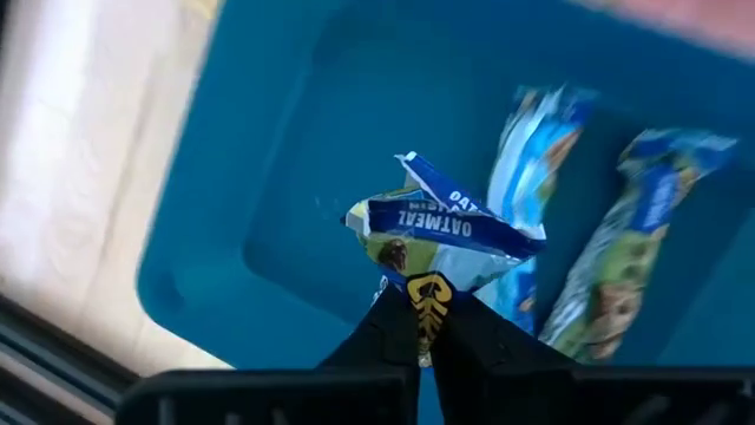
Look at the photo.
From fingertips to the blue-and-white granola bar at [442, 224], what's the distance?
2.6 cm
